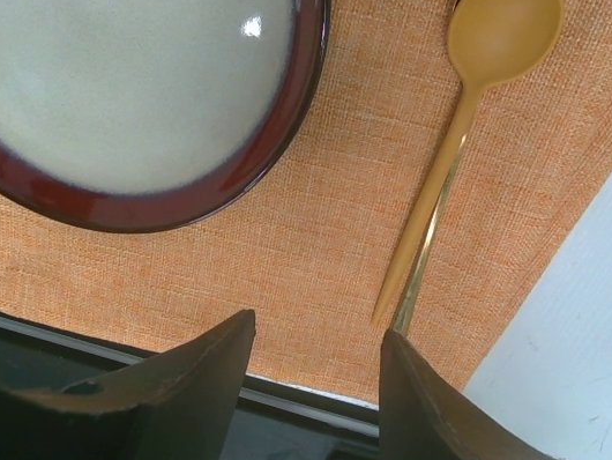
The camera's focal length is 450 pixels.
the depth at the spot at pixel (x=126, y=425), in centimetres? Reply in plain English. The z-distance from the camera to the spot at pixel (x=126, y=425) is 6.3 centimetres.
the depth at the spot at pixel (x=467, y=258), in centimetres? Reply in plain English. The z-distance from the camera to the spot at pixel (x=467, y=258) is 22.9 centimetres.
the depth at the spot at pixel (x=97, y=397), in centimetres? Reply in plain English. The z-distance from the camera to the spot at pixel (x=97, y=397) is 7.1 centimetres.
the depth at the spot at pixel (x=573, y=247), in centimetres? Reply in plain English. The z-distance from the camera to the spot at pixel (x=573, y=247) is 23.0 centimetres.
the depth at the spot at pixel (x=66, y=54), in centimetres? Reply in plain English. The z-distance from the camera to the spot at pixel (x=66, y=54) is 19.5 centimetres.
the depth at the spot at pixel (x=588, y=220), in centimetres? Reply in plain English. The z-distance from the camera to the spot at pixel (x=588, y=220) is 22.3 centimetres.
